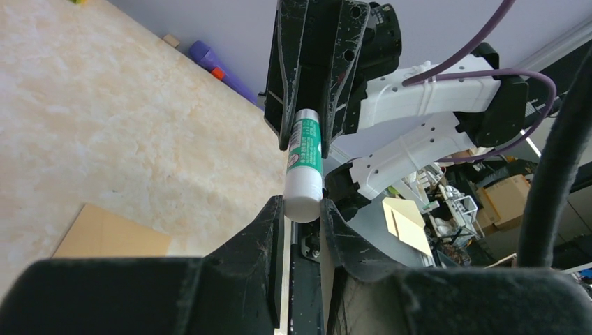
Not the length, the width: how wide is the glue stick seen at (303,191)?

Approx. 0.018 m.

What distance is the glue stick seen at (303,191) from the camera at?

Approx. 0.144 m.

